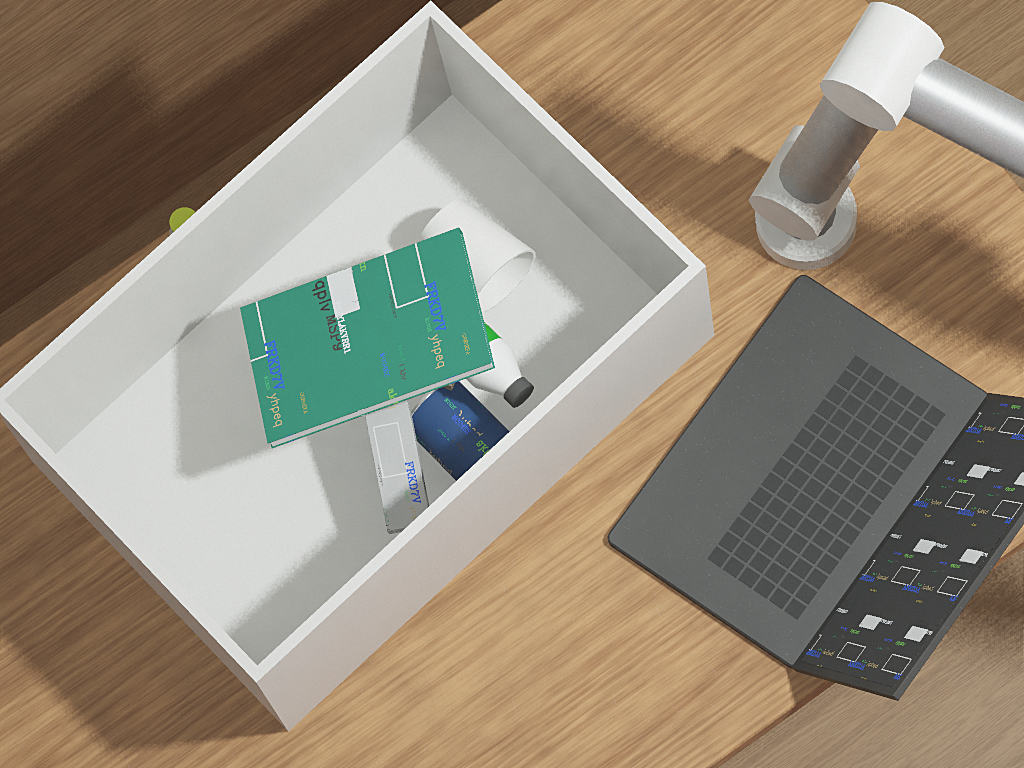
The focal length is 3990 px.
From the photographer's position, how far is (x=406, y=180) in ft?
13.807

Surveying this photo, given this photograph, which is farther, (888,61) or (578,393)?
(578,393)

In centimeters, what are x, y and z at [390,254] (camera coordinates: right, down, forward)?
(-12.3, -13.1, 403.6)

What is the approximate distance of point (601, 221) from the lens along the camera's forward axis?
161.41 inches

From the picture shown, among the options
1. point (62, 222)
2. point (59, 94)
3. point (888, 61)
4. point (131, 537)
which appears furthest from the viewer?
point (62, 222)

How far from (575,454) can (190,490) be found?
40.3 cm

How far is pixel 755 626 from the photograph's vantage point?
13.196 feet

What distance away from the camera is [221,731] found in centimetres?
405.0

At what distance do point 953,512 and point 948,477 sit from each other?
0.066m

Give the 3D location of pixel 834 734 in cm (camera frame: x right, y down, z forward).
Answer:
(38.7, 42.0, 478.2)

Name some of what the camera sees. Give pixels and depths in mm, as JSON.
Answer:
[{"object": "cup", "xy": [485, 251], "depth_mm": 4085}, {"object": "book", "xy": [366, 338], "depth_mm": 4000}]

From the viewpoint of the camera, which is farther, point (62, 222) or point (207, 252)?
point (62, 222)

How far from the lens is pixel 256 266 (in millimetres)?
4181

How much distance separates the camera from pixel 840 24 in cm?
422.1

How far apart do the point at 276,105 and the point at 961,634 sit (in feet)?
3.568

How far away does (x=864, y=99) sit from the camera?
11.764 feet

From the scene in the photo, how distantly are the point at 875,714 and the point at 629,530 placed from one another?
82.5cm

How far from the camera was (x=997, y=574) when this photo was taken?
15.823 ft
